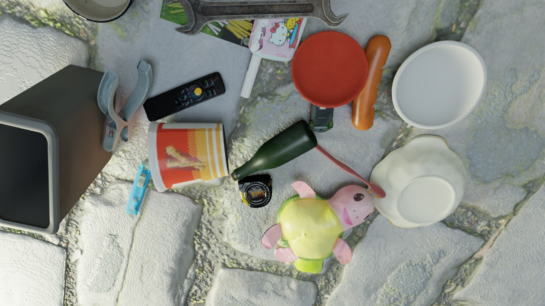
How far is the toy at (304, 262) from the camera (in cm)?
83.8
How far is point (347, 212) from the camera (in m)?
0.727
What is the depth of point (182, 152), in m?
0.628
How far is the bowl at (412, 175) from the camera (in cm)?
74.6
